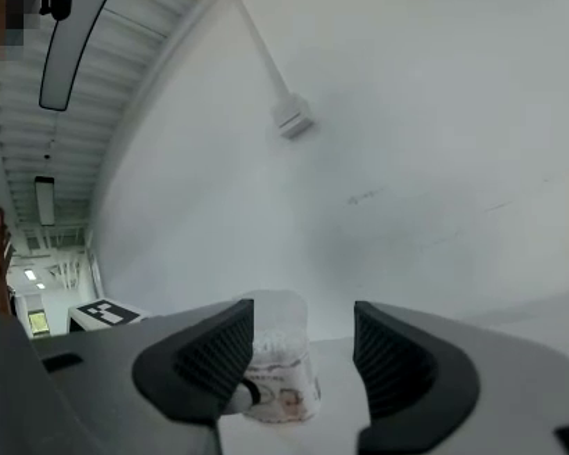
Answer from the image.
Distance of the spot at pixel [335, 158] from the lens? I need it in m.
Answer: 0.457 metres
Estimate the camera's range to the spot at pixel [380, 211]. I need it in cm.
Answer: 41.6 centimetres
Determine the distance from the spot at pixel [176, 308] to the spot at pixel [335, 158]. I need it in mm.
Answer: 1007 millimetres
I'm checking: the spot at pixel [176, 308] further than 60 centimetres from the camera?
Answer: Yes
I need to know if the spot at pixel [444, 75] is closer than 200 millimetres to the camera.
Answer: No
